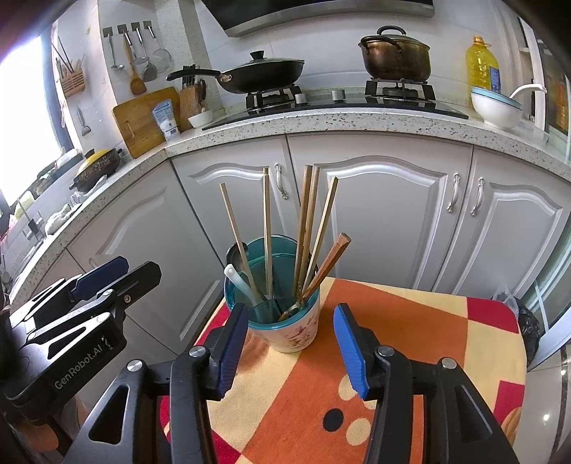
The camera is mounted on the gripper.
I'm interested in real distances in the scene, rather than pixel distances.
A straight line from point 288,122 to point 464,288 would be 0.739 m long.
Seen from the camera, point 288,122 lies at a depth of 0.420 m.
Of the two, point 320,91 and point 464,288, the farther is point 320,91.
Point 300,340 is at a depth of 0.279 m.
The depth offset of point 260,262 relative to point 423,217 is -0.168 m.
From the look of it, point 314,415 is 0.235 m from the camera.
